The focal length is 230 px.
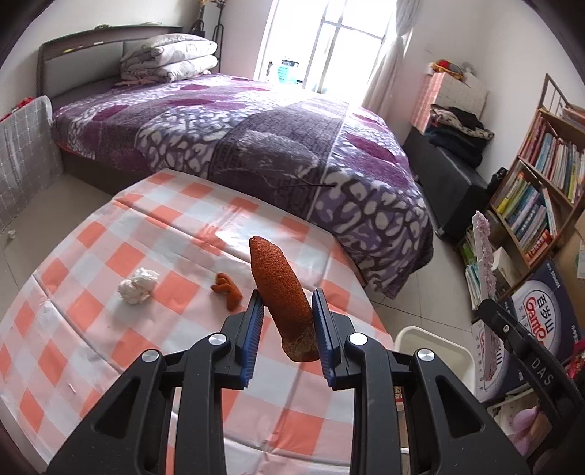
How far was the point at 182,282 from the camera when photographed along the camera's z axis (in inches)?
12.03

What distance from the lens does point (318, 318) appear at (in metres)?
0.095

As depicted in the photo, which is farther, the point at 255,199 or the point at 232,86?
the point at 232,86

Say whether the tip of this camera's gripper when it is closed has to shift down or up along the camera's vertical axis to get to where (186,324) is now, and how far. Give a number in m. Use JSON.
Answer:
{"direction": "down", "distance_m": 0.076}

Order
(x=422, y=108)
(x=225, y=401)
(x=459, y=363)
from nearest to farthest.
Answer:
(x=225, y=401)
(x=459, y=363)
(x=422, y=108)

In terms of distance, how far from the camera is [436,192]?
117.2cm

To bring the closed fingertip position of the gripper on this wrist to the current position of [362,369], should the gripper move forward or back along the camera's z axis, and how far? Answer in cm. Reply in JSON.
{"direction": "back", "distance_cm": 6.7}

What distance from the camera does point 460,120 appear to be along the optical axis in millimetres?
1123

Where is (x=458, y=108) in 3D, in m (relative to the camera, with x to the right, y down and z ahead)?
(1.407, -1.105, 1.206)

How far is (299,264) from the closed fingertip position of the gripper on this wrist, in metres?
0.250

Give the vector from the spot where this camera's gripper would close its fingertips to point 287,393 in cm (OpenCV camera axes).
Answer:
(0.0, 15.2, 10.2)

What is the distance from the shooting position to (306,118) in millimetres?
712

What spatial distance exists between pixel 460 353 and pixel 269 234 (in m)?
0.465

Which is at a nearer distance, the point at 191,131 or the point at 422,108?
the point at 191,131

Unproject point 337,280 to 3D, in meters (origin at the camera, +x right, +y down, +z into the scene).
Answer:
(0.086, 0.068, 0.386)

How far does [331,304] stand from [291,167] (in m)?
0.296

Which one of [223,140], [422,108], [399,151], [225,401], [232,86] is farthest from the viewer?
[422,108]

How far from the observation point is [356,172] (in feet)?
1.600

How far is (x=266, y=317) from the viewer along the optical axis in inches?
11.88

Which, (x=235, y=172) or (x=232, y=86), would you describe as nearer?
(x=235, y=172)

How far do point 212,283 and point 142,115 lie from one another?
64.9cm

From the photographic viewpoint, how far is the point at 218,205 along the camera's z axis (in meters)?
0.435

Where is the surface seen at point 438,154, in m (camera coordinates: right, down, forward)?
(1.033, -0.605, 1.209)

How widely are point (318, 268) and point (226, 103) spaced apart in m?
0.718

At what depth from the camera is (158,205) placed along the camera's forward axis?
0.388m

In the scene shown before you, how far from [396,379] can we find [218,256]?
1.048ft

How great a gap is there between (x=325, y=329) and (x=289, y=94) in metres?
1.419
